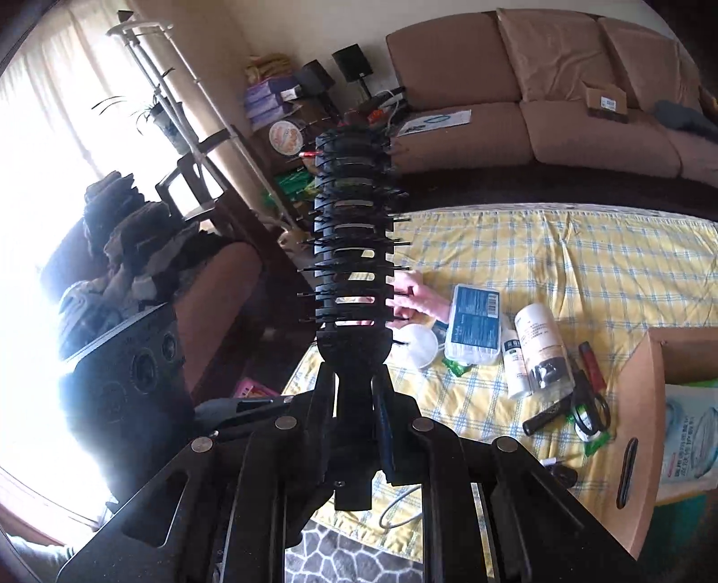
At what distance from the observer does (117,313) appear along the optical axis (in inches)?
24.53

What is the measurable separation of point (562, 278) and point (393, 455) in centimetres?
35.3

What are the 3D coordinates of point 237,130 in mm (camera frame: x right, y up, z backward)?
(-512, 690, -952)

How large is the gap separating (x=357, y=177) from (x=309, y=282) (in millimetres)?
948

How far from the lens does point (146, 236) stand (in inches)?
26.98

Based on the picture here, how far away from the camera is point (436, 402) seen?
0.28 metres

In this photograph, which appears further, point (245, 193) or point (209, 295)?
point (245, 193)

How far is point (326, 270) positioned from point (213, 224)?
36.55 inches

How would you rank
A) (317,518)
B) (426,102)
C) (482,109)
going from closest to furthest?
1. (317,518)
2. (482,109)
3. (426,102)

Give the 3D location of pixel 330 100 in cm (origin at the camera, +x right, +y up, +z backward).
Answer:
(-16.5, 116.4, -139.4)

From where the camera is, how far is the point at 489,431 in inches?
8.97

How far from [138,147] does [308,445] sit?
150.5cm

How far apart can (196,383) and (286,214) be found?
2.754 feet

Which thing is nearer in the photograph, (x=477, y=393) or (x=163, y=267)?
(x=477, y=393)

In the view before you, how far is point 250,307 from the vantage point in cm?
81.1

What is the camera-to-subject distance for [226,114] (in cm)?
127.2

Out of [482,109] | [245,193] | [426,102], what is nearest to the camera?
[482,109]

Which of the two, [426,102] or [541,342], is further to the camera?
[426,102]

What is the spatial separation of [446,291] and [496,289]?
72mm

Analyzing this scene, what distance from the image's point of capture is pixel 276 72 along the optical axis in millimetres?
1271

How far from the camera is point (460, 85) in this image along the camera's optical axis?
100.5 cm

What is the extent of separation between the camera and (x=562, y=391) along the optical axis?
19.6 cm

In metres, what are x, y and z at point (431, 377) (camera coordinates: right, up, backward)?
(0.083, -0.097, -0.297)
